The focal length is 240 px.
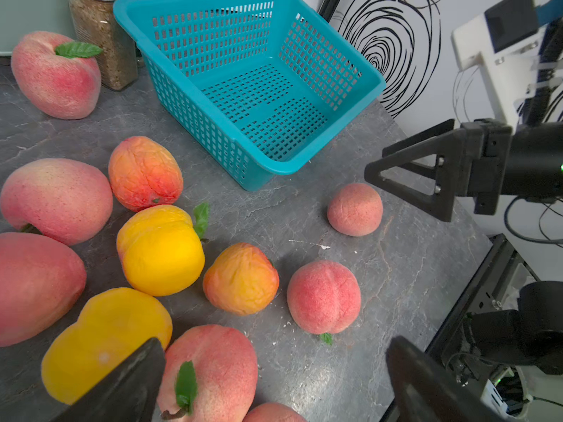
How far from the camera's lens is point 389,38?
629mm

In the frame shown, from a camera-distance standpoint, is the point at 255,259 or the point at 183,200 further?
the point at 183,200

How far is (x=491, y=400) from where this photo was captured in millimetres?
346

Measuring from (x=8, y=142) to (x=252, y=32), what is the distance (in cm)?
38.4

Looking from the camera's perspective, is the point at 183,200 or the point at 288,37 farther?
the point at 288,37

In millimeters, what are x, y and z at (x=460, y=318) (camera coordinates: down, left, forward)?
(160, -282, 380)

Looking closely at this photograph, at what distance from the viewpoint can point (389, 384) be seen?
0.971 feet

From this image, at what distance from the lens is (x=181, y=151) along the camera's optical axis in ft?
1.060

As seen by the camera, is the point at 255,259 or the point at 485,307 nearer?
the point at 255,259

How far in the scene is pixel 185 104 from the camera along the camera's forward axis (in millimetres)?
280

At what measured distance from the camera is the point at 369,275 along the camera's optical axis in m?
0.360

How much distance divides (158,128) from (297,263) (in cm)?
25.9

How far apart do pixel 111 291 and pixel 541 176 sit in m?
0.341

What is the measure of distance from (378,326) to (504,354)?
0.175 metres

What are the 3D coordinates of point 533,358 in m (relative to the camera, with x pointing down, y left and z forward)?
(0.172, -0.314, 0.302)

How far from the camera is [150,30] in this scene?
0.286m

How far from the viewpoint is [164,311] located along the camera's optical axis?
19.1 cm

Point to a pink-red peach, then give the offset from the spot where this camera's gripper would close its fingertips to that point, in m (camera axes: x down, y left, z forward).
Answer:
[209, 368], offset (0.054, 0.049, 0.071)
